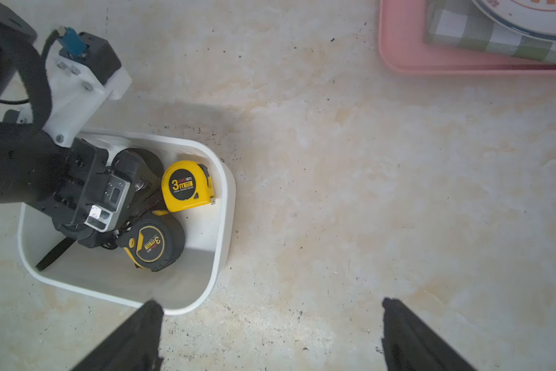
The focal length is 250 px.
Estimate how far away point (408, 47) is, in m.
0.28
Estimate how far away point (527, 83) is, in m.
0.25
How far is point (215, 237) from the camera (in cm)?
30.4
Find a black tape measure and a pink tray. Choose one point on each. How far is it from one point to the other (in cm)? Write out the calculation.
Black tape measure: pixel (152, 242), depth ≈ 27.7 cm
Pink tray: pixel (410, 56), depth ≈ 27.4 cm
Difference across the image ≈ 34.5 cm
Depth difference = 27.7 - 27.4 = 0.3 cm
Distance = sqrt(difference across the image^2 + depth difference^2) = sqrt(34.5^2 + 0.3^2) = 34.5 cm
